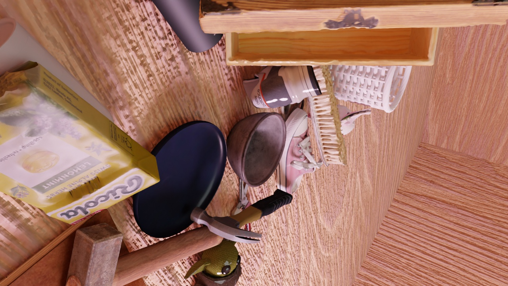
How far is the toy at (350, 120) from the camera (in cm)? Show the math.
Opposite edges: (337, 110), (370, 110)
Real size parallel to the image plane ≈ 9.2 cm
Size in the image = 370 - 337 = 33 px
Focal length ≈ 360 px
Depth = focal length · real size / size in the image = 360 · 9.2 / 33 = 100.4 cm
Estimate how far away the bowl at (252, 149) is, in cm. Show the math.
Opposite edges: (256, 113), (256, 186)
Real size parallel to the image plane ≈ 13.9 cm
Size in the image = 186 - 113 = 73 px
Depth = focal length · real size / size in the image = 360 · 13.9 / 73 = 68.5 cm
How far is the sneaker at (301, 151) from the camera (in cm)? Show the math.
Opposite edges: (304, 110), (290, 194)
Real size parallel to the image plane ≈ 20.0 cm
Size in the image = √((304 - 290)² + (194 - 110)²) = 85 px
Depth = focal length · real size / size in the image = 360 · 20.0 / 85 = 84.7 cm
